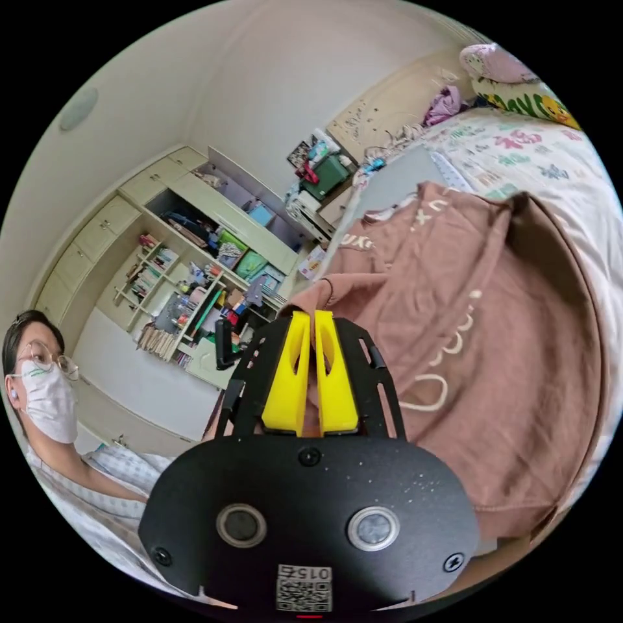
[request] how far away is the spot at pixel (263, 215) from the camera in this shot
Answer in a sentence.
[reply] The distance between the lens and the spot at pixel (263, 215) is 2.750 m.
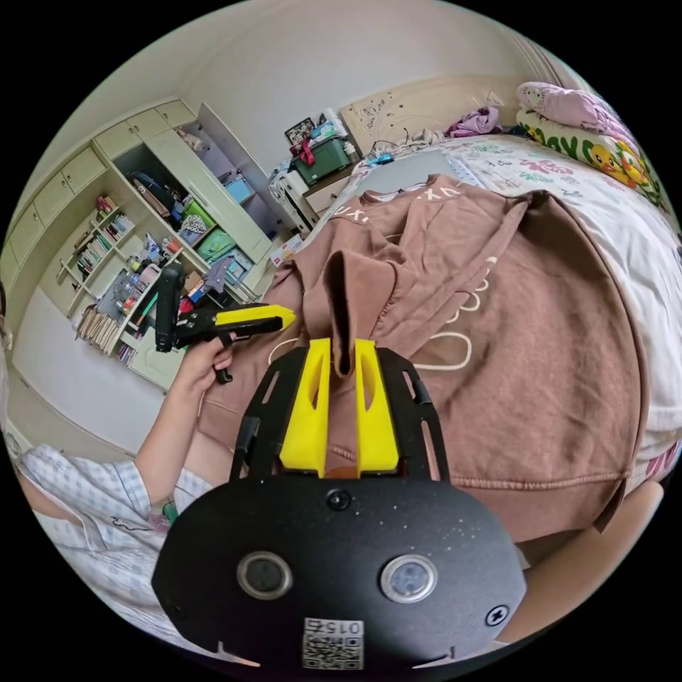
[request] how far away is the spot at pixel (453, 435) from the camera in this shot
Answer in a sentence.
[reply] The distance between the lens and the spot at pixel (453, 435) is 0.147 m.
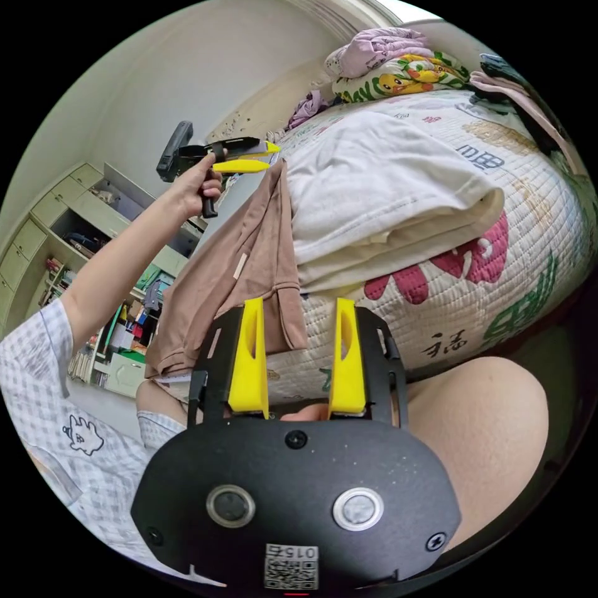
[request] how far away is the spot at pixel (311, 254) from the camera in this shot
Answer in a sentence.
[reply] The distance between the lens and the spot at pixel (311, 254) is 0.191 m.
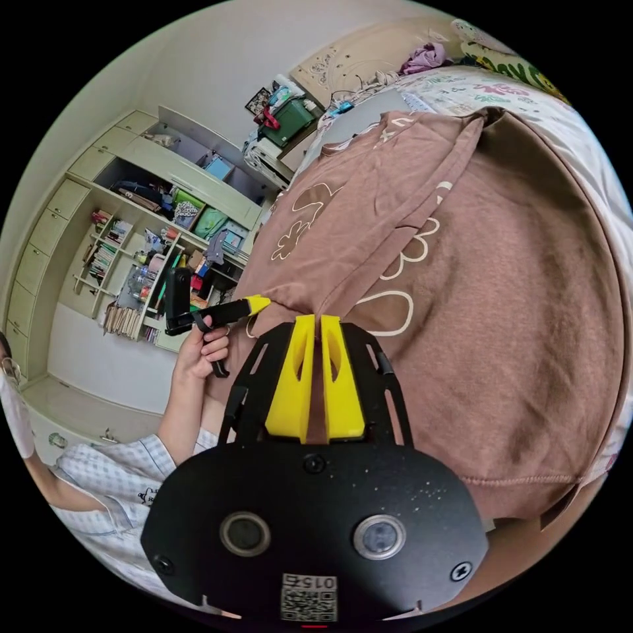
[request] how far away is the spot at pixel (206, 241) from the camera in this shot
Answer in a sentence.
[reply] The distance between the lens and the spot at pixel (206, 241) is 1.958 m.
